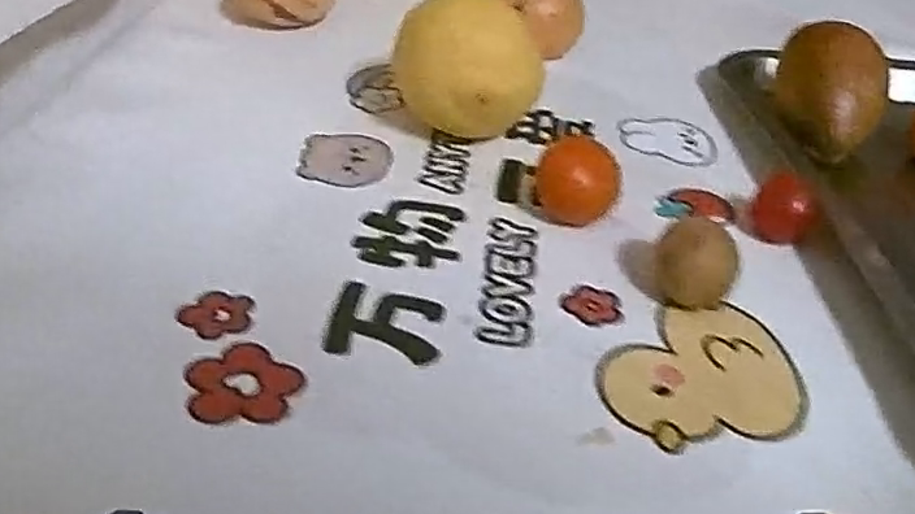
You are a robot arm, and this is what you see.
### To describe the brown kiwi-like fruit @ (695, 264) compared to the brown avocado in real life, which word is accurate, smaller or bigger?
smaller

### If the lemon drifted to the left in the image, would it gain clearance from the cherry tomato @ (786, 208)?
yes

### Would a coin placed midway between the lemon and the brown kiwi-like fruit @ (695, 264) be on the right of the brown kiwi-like fruit @ (695, 264) in the photo?
no

### If you stood in front of the camera looking at it, would the brown avocado be on your right?
no

### Which of the brown avocado or the brown kiwi-like fruit @ (695, 264) could be photographed in full against the smaller backdrop?
the brown kiwi-like fruit

